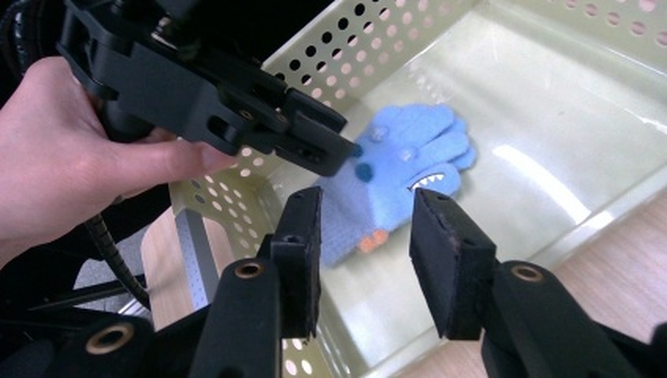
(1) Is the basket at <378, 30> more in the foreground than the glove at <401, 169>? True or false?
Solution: False
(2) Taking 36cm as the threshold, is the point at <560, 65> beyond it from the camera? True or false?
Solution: False
